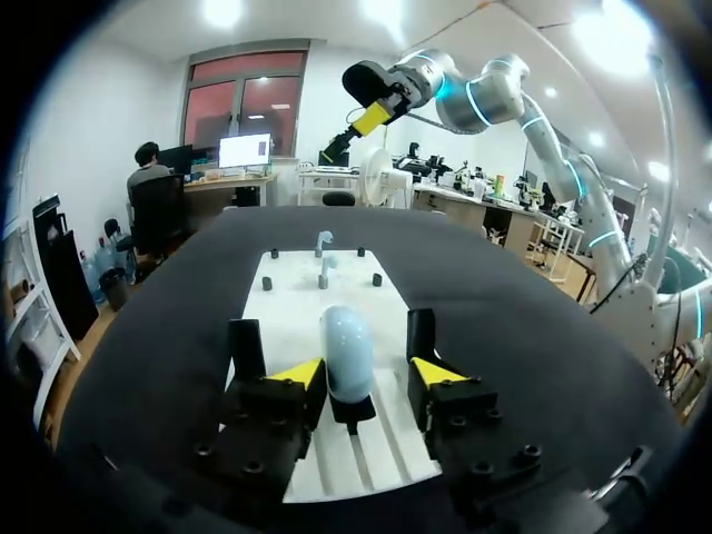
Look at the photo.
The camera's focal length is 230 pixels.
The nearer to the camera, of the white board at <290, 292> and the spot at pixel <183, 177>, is the white board at <290, 292>.
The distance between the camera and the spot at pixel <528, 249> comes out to 295 centimeters.
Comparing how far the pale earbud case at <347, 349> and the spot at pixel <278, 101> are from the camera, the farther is the spot at pixel <278, 101>.
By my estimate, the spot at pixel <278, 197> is 241 centimeters from the camera.
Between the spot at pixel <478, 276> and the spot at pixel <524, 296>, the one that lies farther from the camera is the spot at pixel <478, 276>.
